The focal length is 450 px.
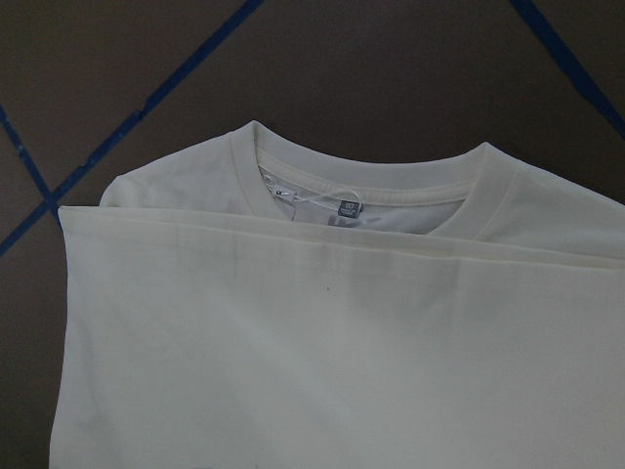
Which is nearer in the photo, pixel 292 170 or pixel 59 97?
pixel 292 170

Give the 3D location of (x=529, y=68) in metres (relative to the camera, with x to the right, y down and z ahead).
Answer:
(0.133, -0.101, 0.277)

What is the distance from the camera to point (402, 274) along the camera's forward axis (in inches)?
12.14

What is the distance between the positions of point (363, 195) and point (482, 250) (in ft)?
0.284

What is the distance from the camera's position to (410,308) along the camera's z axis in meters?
0.309

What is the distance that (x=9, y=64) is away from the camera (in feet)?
1.395

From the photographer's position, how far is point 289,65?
0.330 metres

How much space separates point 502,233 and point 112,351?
0.335m

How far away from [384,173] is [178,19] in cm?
20.9

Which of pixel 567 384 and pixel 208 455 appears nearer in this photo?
pixel 567 384

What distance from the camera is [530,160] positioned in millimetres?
280

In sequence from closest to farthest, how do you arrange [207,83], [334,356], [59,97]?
[334,356] → [207,83] → [59,97]

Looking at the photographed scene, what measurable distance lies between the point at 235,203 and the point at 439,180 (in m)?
0.151

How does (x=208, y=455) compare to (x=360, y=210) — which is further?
(x=208, y=455)

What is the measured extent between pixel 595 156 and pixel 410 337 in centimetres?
16.0

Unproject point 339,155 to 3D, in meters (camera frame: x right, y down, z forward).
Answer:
(0.018, -0.055, 0.322)

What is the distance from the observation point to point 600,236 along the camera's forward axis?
0.269 metres

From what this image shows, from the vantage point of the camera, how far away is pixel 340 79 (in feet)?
1.044

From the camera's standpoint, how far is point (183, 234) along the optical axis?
364 mm

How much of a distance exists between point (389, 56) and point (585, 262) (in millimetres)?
181

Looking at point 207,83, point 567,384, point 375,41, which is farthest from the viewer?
point 207,83

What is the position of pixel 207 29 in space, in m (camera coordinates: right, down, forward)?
(-0.083, -0.158, 0.351)

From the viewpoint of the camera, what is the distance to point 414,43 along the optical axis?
11.79 inches
